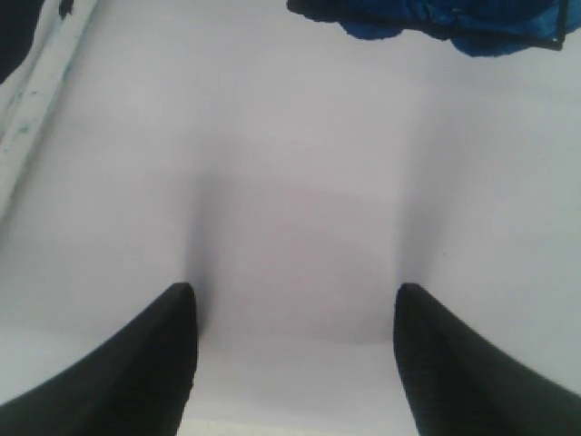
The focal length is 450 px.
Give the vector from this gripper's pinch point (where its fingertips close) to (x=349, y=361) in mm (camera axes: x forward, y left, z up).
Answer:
(11, -16, -16)

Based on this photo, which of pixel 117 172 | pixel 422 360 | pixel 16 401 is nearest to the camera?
pixel 16 401

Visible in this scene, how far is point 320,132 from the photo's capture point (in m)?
0.134

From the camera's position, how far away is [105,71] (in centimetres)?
13.4

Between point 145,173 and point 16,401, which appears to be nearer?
point 16,401

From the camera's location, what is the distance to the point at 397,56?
136 mm

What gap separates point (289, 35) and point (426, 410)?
10.6 centimetres

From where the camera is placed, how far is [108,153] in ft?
0.436

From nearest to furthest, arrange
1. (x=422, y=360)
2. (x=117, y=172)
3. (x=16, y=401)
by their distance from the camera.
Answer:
(x=16, y=401), (x=422, y=360), (x=117, y=172)

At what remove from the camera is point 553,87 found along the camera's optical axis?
0.445ft

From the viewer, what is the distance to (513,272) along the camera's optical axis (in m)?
0.132

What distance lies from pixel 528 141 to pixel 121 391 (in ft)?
0.414

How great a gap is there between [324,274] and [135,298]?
0.182 ft

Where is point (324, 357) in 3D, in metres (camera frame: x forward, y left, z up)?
(0.131, -0.010, -0.046)

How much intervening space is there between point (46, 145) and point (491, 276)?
13.6 centimetres

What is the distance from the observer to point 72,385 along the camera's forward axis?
7.2cm

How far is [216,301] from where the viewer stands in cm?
13.1

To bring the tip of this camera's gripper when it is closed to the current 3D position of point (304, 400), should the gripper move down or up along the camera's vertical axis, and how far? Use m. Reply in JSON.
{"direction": "down", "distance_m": 0.027}

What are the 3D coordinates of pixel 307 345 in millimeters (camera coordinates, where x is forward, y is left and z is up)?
(131, -5, -43)

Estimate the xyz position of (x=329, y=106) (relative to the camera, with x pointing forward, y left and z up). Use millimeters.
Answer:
(135, -12, 27)

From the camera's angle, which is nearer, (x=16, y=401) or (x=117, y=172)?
(x=16, y=401)

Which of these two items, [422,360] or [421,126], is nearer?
[422,360]

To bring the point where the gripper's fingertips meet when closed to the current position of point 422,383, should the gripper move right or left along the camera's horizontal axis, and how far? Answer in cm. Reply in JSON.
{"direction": "right", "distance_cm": 2.8}

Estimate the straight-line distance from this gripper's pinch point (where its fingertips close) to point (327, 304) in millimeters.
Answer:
15

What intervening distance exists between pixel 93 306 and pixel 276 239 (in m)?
0.056

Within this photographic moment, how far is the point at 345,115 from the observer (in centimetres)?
13.5

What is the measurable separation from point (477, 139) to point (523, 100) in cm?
1.8
